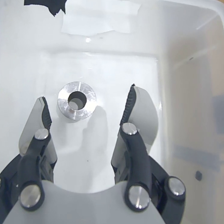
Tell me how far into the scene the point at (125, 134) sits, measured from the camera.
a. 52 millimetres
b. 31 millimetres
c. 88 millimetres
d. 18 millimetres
c.
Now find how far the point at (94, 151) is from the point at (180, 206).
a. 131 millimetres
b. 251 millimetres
a.
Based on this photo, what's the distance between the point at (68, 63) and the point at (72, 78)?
22 millimetres
